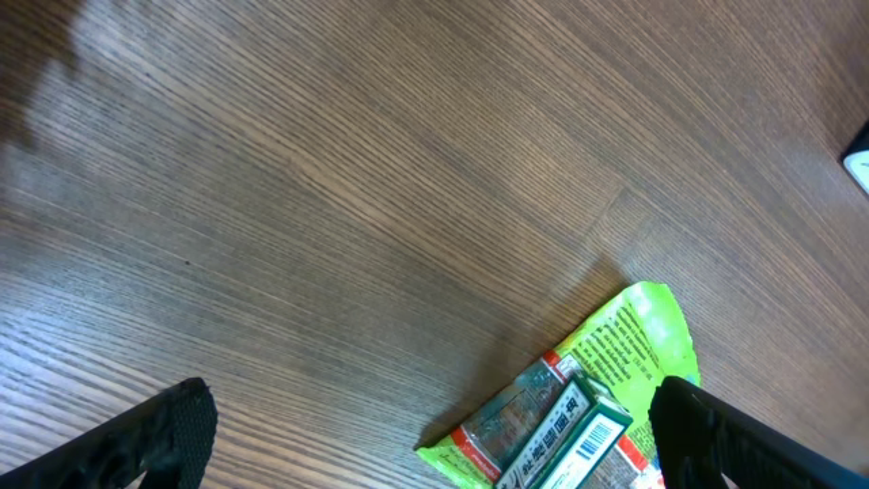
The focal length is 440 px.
Check: the green packet at pixel x=629, y=345 lies to the left of the end effector? Format: JSON

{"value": false}

The green packet at pixel x=629, y=345: still ahead of the fingertips after they advance 3 in in the direction they face? Format: JSON

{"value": true}

